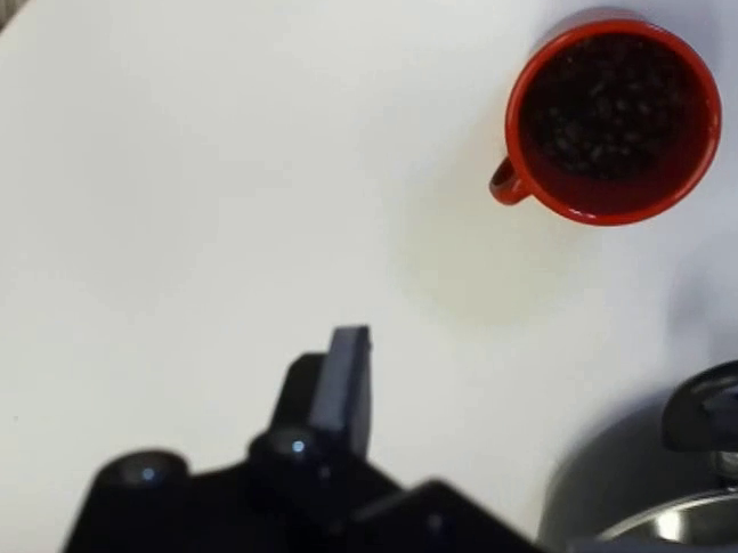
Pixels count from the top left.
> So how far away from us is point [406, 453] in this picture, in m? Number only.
0.572
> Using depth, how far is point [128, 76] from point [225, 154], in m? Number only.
0.068
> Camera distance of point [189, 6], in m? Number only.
0.457
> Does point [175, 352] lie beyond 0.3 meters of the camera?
yes
